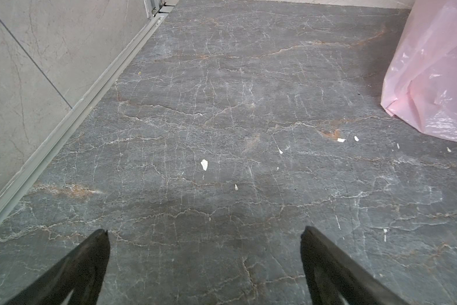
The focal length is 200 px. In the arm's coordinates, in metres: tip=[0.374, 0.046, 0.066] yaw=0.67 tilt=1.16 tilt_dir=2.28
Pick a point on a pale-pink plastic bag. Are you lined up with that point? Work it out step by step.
Pale-pink plastic bag: pixel (432, 93)
Spot straight below the gripper: (209, 263)
Gap right in the image ≈ 0.209 m
Gap up in the image ≈ 0.115 m
Image right, in the arm's axes = (cos(yaw), sin(yaw)) = (cos(0.67), sin(0.67)) = (0.784, 0.621)
Image up, in the arm's axes = (-sin(yaw), cos(yaw)) = (-0.621, 0.784)
Move = gap right · image right + gap up · image up = 0.209 · (0.784, 0.621) + 0.115 · (-0.621, 0.784) = (0.092, 0.220) m
New position = tip + move = (0.374, 0.046) + (0.092, 0.220) = (0.466, 0.266) m
Distance to move = √(0.092² + 0.220²) = 0.238 m
Lined up (within 0.02 m)? 0.238 ≥ 0.02, so no
